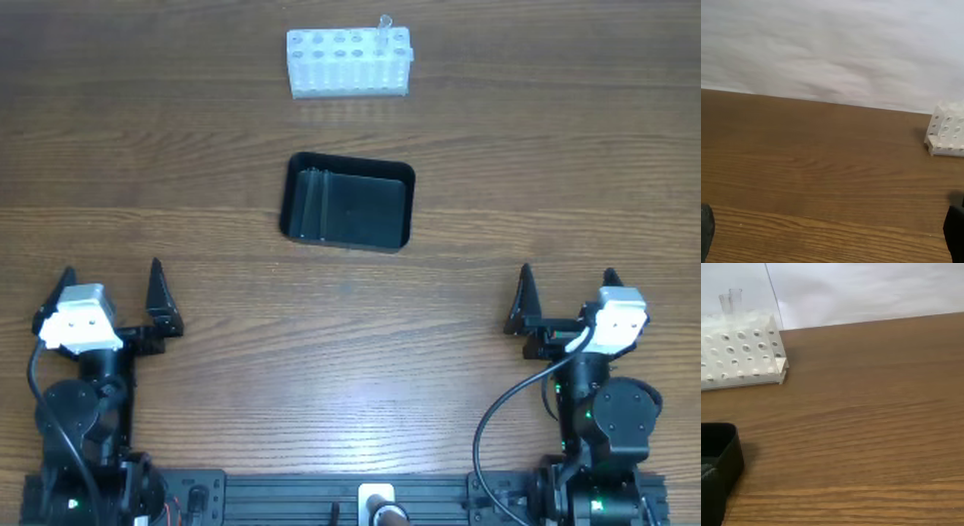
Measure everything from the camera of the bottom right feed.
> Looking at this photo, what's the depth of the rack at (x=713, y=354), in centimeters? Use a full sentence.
The camera is separated from the rack at (x=713, y=354) by 48.6 cm.
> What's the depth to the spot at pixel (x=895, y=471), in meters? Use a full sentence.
The spot at pixel (x=895, y=471) has a depth from the camera of 0.318 m.
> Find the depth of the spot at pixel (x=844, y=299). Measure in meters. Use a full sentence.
The camera sees the spot at pixel (x=844, y=299) at a depth of 0.606 m.
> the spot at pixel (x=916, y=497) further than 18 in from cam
no
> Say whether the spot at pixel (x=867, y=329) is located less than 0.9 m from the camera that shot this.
yes
